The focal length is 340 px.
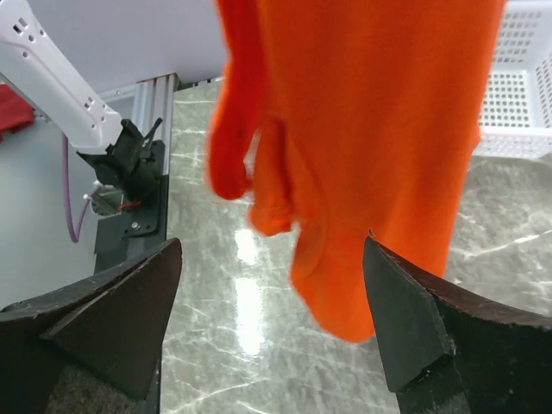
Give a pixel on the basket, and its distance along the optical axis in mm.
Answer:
(527,78), 568 mm

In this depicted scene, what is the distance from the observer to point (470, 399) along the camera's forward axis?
67 mm

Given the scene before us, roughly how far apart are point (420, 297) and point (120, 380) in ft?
0.28

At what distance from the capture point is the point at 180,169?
0.62 meters

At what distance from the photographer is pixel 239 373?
0.44 meters

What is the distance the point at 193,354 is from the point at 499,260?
0.43 metres

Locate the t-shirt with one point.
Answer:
(371, 128)

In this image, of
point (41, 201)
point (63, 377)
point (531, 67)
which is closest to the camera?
point (63, 377)

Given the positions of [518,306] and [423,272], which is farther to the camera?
[518,306]

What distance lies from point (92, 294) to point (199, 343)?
0.42 m

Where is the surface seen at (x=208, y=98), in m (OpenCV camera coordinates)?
(-0.155, -0.221, 0.704)

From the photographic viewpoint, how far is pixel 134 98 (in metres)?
0.74

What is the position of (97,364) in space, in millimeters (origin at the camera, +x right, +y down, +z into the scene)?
(-46, 39, 83)

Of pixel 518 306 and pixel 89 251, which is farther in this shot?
pixel 89 251

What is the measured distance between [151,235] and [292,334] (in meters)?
0.29

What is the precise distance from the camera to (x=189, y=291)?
0.51 m

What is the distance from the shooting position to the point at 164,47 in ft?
2.32

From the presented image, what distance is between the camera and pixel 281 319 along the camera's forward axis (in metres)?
0.46

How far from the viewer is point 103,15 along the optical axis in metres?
0.64
